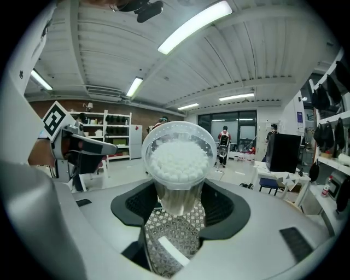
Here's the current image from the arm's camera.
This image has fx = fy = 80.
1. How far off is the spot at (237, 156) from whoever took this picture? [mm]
About 3434 mm
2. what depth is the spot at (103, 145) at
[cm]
About 13.8 cm
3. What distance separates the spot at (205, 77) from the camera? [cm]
About 205.0 cm
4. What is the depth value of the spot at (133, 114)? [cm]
About 373.7 cm
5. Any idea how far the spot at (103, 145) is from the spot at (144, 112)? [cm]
About 450.5 cm
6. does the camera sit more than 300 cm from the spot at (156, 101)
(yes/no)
Yes
